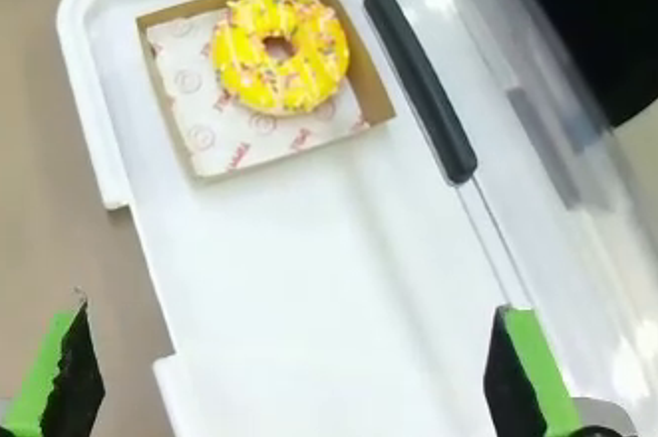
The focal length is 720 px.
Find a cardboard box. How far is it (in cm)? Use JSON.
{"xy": [362, 106], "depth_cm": 49.5}
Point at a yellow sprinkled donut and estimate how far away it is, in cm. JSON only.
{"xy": [269, 82], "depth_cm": 48.0}
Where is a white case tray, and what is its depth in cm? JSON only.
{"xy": [330, 281], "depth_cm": 45.0}
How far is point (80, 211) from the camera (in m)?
0.458
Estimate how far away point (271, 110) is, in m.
0.479
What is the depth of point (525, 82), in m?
0.331
